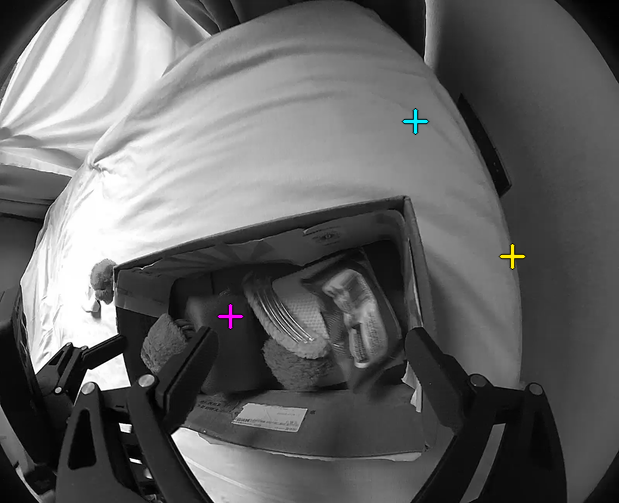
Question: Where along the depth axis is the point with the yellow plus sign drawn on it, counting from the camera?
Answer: 17.6cm.

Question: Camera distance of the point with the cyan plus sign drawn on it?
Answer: 21.3cm.

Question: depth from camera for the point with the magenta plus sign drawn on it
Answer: 20.0cm.

